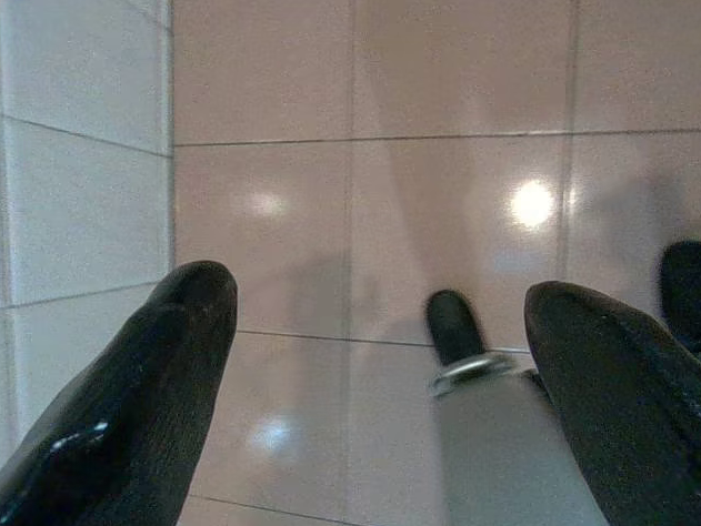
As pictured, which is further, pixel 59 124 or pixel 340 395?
pixel 340 395

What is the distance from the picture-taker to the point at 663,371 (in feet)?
0.20

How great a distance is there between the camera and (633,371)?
0.217 feet

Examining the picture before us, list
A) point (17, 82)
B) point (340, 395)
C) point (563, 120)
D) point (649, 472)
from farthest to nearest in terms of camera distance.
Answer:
1. point (340, 395)
2. point (563, 120)
3. point (17, 82)
4. point (649, 472)

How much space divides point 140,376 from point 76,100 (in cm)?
61.1

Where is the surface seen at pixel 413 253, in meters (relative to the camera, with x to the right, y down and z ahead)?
(0.090, -0.013, 0.638)

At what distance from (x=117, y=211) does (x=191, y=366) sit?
62.6cm

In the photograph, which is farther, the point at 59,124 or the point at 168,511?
the point at 59,124

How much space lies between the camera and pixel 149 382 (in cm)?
6.2

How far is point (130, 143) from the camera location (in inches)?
25.35

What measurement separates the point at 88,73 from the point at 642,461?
67.9cm

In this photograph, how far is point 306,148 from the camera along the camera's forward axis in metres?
0.66

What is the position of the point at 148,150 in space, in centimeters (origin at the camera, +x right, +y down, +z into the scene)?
(-30.4, -17.0, 68.2)

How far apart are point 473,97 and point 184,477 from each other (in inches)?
24.35

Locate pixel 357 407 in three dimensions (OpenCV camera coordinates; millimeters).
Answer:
(11, 217, 678)

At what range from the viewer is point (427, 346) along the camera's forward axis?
25.56 inches

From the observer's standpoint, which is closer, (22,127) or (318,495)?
(22,127)

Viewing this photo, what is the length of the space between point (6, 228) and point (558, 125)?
25.59 inches

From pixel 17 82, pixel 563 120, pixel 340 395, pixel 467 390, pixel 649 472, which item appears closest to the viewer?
pixel 649 472

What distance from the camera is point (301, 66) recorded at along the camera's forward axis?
25.80 inches

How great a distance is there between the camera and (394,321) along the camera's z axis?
655 mm

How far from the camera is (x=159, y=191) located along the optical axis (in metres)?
0.71

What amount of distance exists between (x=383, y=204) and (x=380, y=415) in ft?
1.02
